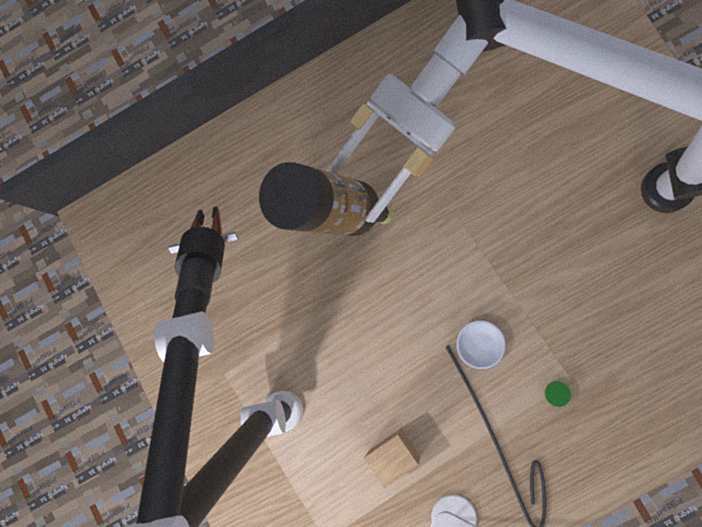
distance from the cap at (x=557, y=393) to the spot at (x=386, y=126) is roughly 0.6 metres
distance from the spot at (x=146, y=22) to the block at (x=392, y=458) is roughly 1.6 metres
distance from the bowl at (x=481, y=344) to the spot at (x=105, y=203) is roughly 0.8 metres
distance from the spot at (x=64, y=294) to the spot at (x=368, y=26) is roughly 1.3 metres
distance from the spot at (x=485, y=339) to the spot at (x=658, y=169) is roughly 0.4 metres
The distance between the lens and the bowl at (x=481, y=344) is 1.2 metres.
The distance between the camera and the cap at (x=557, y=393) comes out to 1.2 metres.
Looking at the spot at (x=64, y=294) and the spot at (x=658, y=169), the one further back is the spot at (x=64, y=294).
